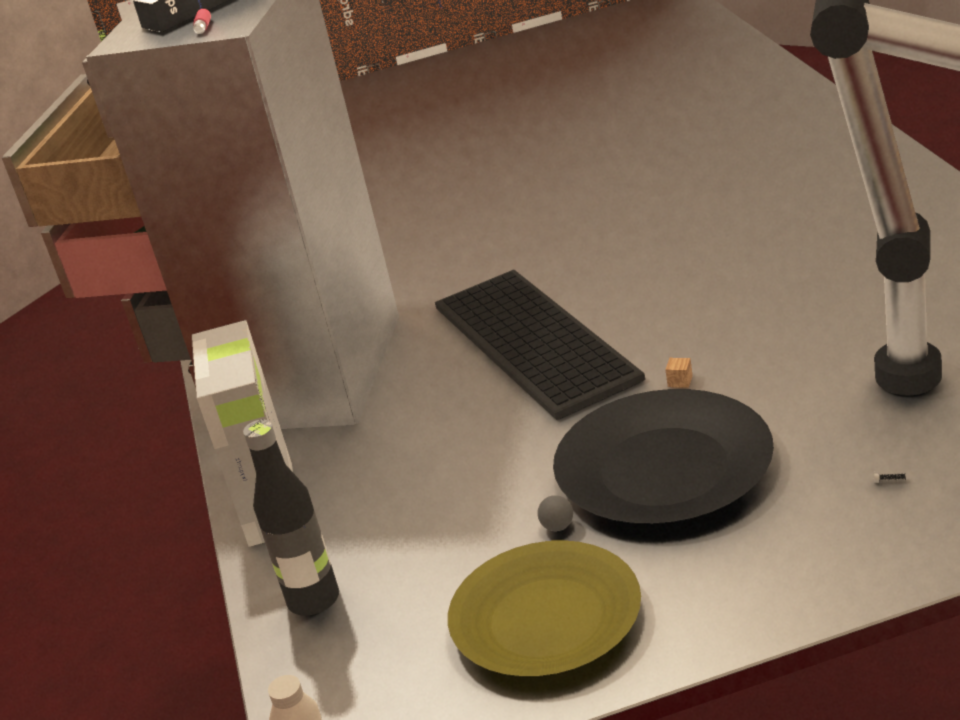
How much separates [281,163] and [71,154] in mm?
352

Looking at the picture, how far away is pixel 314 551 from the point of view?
5.172 ft

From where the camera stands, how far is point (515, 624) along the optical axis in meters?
1.532

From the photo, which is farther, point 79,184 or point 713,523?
point 79,184

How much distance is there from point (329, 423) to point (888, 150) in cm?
77.3

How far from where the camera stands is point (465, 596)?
61.51 inches

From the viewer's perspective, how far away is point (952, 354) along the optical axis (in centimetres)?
179.2

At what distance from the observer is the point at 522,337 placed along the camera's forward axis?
6.484 ft

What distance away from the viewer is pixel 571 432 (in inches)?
69.47

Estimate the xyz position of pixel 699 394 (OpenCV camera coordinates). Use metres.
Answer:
(0.264, 0.041, 1.782)

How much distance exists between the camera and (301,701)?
1359 millimetres

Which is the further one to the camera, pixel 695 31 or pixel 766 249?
pixel 695 31

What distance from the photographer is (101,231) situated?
1939 mm

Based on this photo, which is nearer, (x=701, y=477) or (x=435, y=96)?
(x=701, y=477)

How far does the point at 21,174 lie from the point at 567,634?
862 mm

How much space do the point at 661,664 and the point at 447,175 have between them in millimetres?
1222

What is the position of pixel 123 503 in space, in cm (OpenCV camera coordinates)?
(-74.7, 30.1, 310.5)
